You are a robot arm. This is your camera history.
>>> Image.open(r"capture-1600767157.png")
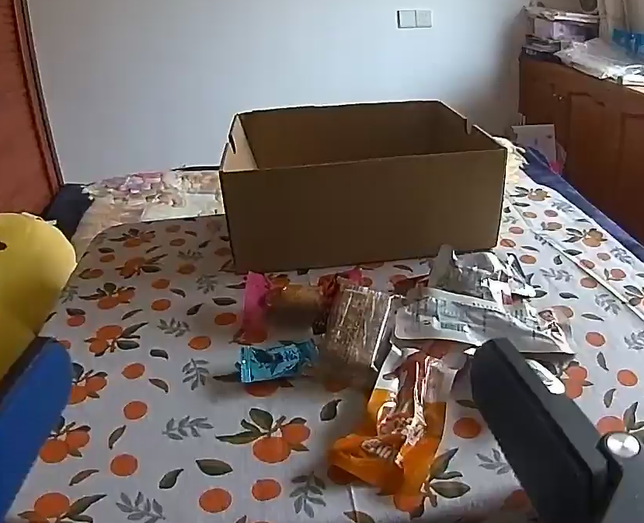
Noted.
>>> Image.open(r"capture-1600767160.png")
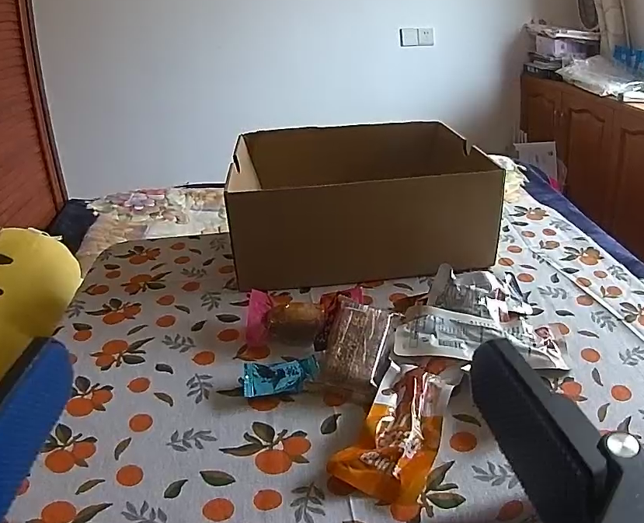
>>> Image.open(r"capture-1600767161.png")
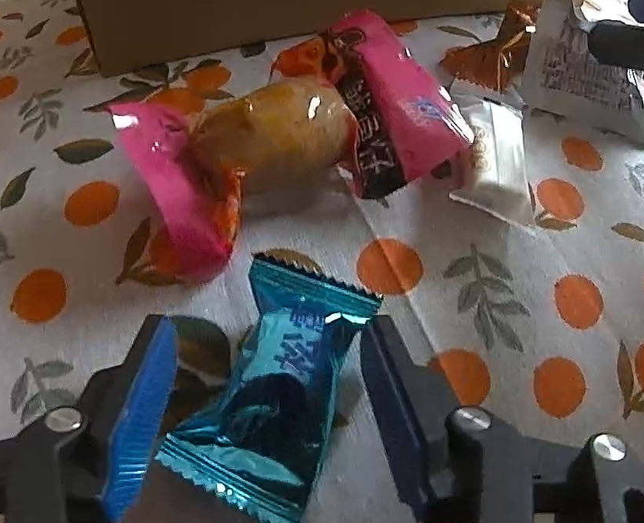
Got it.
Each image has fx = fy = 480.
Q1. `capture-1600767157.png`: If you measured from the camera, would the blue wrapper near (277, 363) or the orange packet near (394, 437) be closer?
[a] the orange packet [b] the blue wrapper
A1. [a] the orange packet

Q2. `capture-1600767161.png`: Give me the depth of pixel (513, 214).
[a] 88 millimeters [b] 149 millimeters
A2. [b] 149 millimeters

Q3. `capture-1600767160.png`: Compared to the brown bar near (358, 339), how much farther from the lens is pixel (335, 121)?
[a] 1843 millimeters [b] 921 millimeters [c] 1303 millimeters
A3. [a] 1843 millimeters

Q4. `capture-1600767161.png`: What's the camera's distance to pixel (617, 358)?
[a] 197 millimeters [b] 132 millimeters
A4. [b] 132 millimeters

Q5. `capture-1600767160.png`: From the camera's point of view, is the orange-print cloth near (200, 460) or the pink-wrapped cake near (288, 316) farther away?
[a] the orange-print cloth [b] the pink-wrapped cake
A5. [b] the pink-wrapped cake

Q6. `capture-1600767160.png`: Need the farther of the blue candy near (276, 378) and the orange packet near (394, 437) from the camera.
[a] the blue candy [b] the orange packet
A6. [a] the blue candy

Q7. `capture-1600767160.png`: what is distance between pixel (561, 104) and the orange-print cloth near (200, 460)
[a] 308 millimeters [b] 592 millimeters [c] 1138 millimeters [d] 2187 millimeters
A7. [d] 2187 millimeters

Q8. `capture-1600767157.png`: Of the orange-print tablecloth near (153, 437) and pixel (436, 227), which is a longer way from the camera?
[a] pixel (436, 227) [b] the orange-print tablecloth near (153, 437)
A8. [a] pixel (436, 227)

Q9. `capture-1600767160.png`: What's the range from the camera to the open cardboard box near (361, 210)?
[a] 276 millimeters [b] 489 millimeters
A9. [b] 489 millimeters

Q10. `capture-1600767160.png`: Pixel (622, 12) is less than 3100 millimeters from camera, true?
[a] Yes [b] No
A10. [a] Yes

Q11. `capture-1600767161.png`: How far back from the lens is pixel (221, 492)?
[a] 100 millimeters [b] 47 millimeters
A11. [a] 100 millimeters

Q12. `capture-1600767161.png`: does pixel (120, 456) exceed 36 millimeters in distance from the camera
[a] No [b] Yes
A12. [b] Yes

